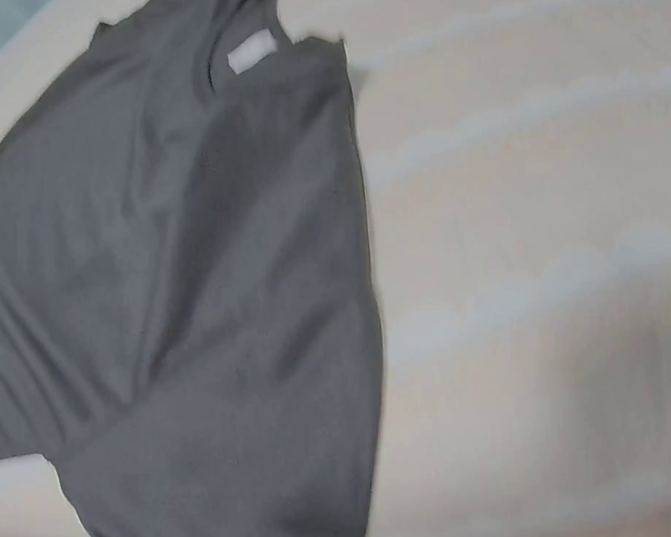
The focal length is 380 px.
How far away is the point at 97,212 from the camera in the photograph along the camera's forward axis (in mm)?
227

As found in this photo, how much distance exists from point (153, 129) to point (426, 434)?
250 millimetres

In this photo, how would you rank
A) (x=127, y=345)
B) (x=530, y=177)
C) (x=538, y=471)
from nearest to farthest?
(x=538, y=471), (x=530, y=177), (x=127, y=345)

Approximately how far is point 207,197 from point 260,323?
0.077 meters

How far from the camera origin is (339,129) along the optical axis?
187 mm

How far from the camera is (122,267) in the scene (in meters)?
0.195

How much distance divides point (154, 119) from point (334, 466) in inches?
9.95

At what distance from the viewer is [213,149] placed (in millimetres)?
190

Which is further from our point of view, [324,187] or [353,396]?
[324,187]

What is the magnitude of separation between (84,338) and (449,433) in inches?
7.58

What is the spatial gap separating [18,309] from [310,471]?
0.250 meters

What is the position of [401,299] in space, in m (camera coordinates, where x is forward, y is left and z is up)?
(0.140, -0.024, -0.011)

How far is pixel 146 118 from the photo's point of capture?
25.5cm

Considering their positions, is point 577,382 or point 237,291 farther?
point 237,291

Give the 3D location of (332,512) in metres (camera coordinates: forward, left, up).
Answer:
(0.117, -0.002, -0.086)

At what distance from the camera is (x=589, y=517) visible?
0.101 m

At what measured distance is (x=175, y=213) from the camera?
0.594ft

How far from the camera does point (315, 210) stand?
168 millimetres

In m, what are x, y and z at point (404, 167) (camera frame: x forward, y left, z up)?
(0.167, -0.030, 0.043)

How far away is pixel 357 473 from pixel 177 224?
0.457 ft

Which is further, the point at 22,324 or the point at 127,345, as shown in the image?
the point at 22,324

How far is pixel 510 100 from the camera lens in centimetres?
16.8

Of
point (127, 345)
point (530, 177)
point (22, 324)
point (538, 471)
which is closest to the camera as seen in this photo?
point (538, 471)
